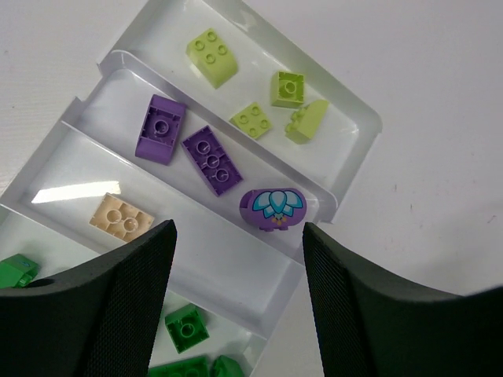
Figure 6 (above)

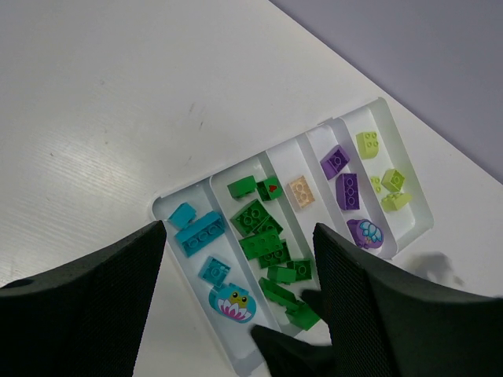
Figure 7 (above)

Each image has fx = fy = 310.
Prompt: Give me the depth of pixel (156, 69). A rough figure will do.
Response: 44 centimeters

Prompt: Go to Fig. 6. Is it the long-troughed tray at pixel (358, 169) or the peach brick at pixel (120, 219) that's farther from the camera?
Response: the long-troughed tray

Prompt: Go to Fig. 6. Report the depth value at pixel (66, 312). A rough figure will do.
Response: 6 centimeters

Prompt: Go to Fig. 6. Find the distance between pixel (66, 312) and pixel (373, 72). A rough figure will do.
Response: 42 centimeters

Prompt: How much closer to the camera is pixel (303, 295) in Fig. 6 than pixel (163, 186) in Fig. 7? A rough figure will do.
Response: 8 centimeters

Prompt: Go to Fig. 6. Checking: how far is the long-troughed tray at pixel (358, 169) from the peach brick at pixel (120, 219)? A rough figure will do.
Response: 24 centimeters

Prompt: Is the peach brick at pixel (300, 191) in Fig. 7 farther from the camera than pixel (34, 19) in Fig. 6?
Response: yes

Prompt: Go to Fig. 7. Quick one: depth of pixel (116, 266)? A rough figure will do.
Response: 10 centimeters

